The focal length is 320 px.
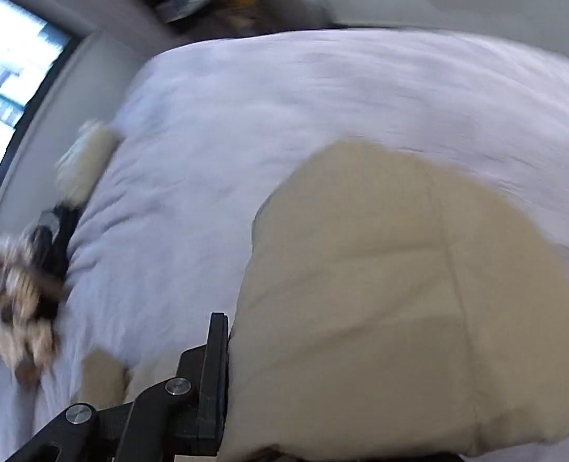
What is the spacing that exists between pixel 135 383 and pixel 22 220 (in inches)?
67.63

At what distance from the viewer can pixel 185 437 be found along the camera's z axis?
62 mm

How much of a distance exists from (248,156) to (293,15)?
1.393 m

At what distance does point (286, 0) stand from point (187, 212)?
1.429m

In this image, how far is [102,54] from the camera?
132.1 centimetres

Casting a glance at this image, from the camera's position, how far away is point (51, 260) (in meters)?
0.715

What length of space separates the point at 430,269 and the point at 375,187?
31 mm

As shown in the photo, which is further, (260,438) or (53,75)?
(53,75)

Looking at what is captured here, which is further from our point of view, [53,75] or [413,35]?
[53,75]

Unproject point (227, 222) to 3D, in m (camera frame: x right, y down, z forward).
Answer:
(-0.066, -0.011, 0.381)

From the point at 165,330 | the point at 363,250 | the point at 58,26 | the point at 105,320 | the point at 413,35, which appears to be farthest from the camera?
the point at 58,26

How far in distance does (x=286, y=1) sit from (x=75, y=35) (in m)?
1.117

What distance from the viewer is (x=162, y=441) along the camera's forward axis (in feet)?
0.182

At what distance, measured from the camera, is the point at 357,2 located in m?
1.168

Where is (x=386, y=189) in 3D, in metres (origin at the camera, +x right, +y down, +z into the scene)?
(0.030, -0.012, 0.094)

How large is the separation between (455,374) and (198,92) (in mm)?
661

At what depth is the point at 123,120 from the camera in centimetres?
96.4

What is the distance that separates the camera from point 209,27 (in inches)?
52.93

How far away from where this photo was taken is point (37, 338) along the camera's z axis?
0.641 m

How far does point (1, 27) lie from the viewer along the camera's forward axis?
3.256ft

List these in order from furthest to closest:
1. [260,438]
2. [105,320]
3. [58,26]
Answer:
1. [58,26]
2. [105,320]
3. [260,438]

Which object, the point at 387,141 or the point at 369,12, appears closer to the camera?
the point at 387,141

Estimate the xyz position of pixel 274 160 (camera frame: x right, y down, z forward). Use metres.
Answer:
(-0.010, -0.080, 0.364)
